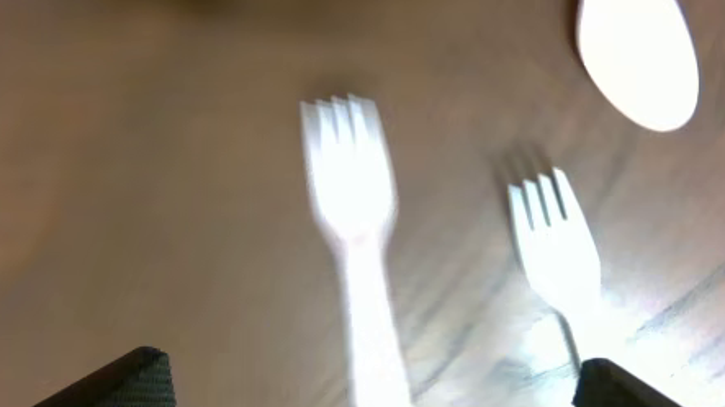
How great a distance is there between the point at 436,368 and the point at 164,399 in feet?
0.461

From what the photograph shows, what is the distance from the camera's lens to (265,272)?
0.686 feet

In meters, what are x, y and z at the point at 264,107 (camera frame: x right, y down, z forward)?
(-0.035, -0.035, 0.192)

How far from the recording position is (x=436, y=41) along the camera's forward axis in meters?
0.182

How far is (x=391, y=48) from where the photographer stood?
18.4cm

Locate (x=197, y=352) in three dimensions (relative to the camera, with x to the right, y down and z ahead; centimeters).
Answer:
(-6.8, 6.2, 22.1)

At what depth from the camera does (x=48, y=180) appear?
205 mm

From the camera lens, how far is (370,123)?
7.52 inches

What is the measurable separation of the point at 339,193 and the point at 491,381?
0.099 meters

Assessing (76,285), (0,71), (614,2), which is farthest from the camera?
(76,285)

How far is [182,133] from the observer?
19.6 centimetres

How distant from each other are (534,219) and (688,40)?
7.9 centimetres

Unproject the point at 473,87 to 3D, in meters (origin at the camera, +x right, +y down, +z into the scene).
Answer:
(0.039, -0.041, 0.186)

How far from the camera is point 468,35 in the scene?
181mm

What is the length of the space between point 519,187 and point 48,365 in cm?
20.8

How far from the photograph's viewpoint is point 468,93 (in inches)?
7.33

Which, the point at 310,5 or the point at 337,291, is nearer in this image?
the point at 310,5

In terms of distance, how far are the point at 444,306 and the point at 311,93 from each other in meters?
0.096

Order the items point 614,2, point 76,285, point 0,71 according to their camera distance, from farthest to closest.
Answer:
1. point 76,285
2. point 0,71
3. point 614,2

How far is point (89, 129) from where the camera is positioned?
7.81 inches

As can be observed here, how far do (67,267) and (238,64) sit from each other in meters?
0.109

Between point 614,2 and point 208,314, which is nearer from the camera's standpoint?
point 614,2

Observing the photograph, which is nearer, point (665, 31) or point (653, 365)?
point (665, 31)
